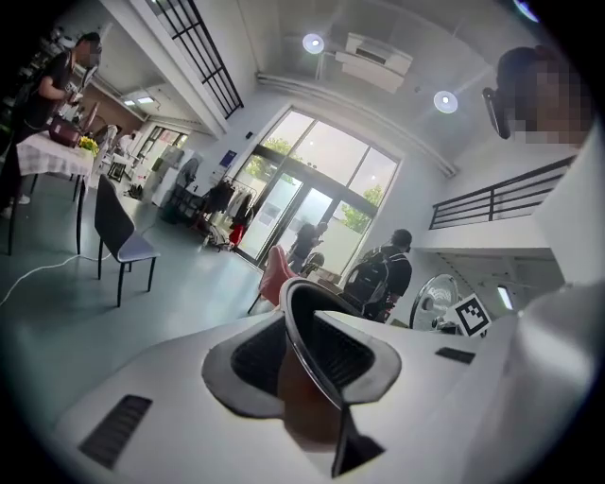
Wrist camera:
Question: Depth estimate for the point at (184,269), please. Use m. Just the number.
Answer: 1.54

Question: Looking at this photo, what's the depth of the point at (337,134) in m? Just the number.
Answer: 3.27

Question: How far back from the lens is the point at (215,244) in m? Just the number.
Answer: 2.73

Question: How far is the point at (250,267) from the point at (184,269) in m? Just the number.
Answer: 1.54

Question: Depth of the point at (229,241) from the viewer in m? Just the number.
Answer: 2.93

